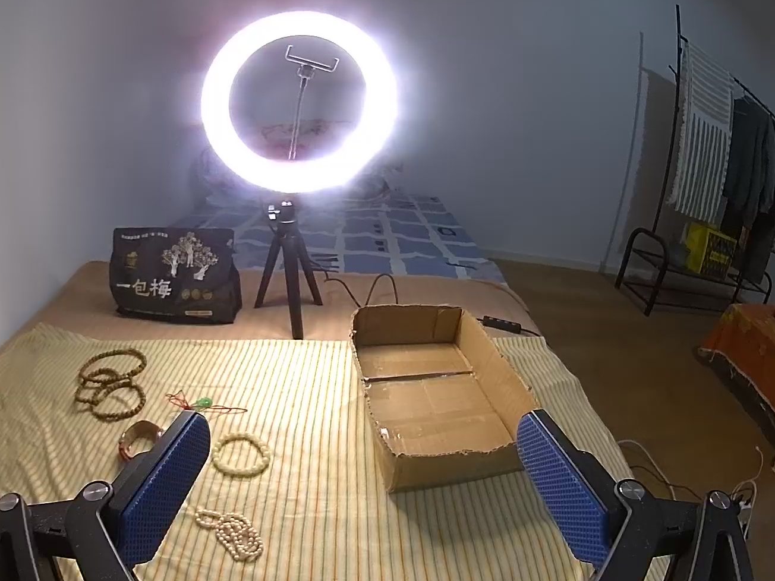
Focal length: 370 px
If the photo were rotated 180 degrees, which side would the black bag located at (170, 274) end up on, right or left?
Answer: Right
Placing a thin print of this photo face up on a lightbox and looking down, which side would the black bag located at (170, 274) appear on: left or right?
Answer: Left
